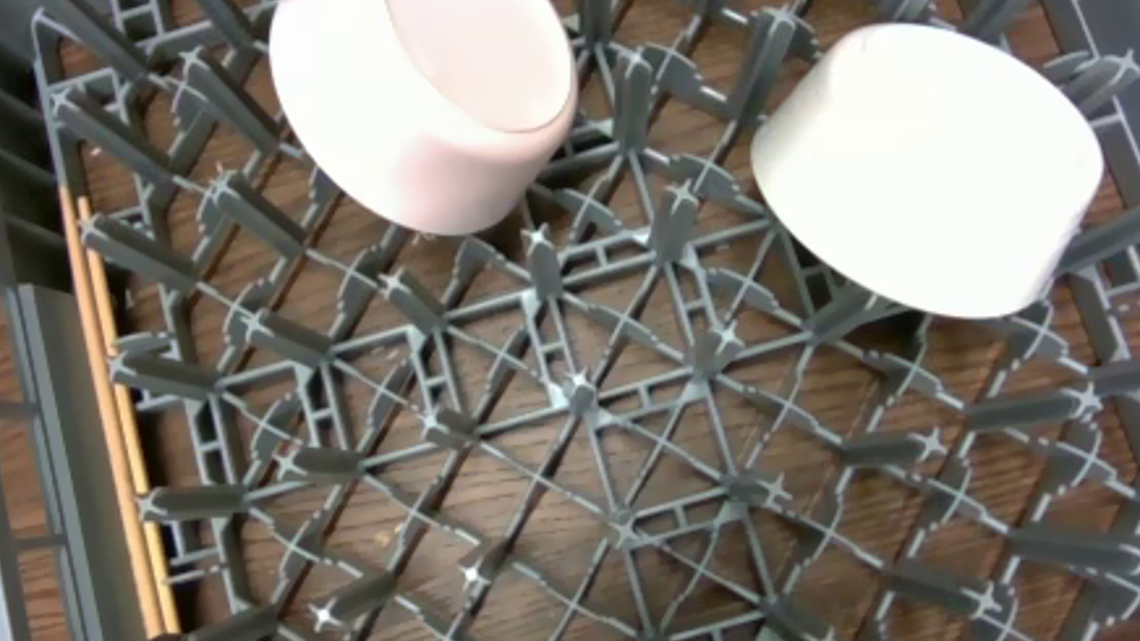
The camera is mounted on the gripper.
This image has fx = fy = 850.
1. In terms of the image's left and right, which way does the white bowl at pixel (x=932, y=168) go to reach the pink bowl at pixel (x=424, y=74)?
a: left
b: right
a
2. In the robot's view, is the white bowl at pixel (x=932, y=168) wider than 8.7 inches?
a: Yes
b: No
b
